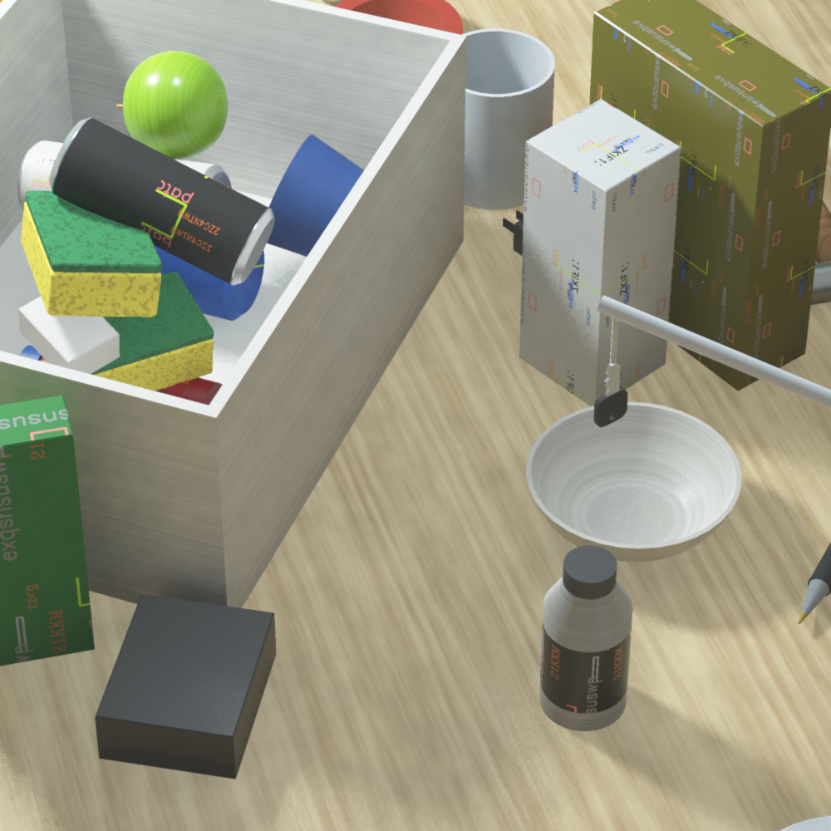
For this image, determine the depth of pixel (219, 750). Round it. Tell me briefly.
1.7 m from the camera.

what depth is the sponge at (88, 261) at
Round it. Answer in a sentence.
It's about 1.8 m away.

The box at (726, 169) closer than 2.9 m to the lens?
Yes.

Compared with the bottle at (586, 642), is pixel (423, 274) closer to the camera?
No.

